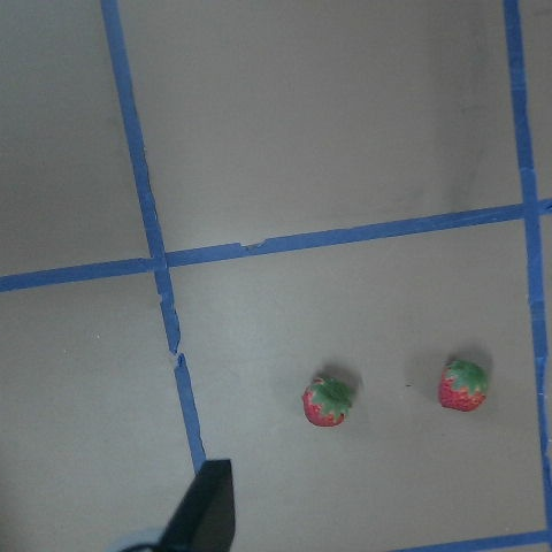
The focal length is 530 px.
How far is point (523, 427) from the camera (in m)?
0.374
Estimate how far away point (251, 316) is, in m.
0.356
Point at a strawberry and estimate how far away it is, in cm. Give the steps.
Pixel: (462, 385)
Edge pixels: (458, 410), (468, 362)
Size in the image = sqrt((468 - 458)^2 + (410 - 362)^2) = 49 px
Real size: about 3.1 cm
Distance = focal length * real size / size in the image = 530 * 3.1 / 49 = 33.5 cm
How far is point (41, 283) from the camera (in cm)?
34.8
